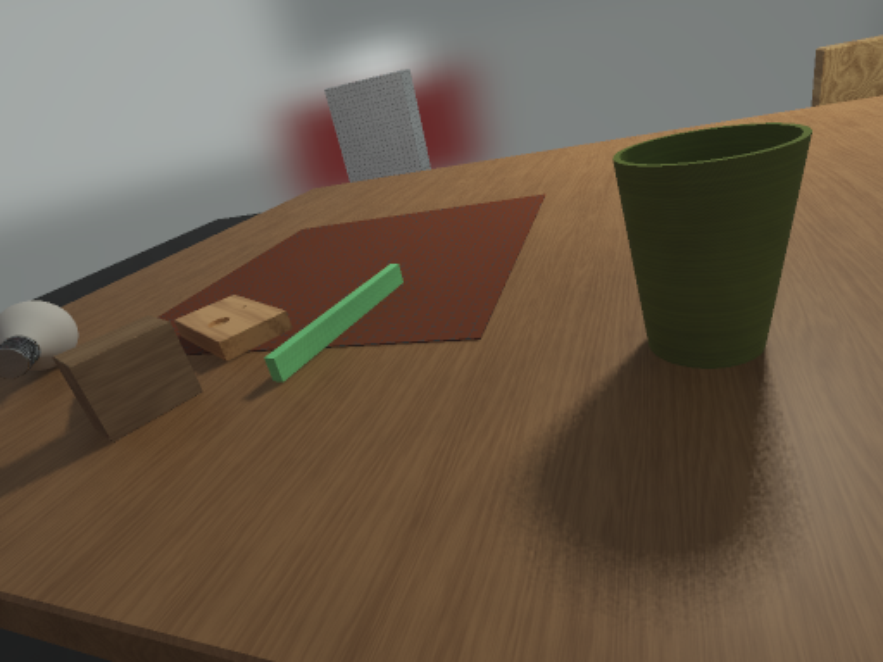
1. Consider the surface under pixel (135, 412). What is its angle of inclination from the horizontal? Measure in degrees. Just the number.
90
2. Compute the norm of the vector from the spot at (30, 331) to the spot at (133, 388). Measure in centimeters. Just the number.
18
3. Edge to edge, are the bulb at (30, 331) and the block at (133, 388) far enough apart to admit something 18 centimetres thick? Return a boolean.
false
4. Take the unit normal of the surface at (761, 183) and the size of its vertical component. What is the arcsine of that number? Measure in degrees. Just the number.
7
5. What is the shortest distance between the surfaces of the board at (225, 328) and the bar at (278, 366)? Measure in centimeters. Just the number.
4
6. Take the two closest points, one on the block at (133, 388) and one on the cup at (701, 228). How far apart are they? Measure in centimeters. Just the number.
27
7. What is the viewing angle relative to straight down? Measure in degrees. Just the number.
65
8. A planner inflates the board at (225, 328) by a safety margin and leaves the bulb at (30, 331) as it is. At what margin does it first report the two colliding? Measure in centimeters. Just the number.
9
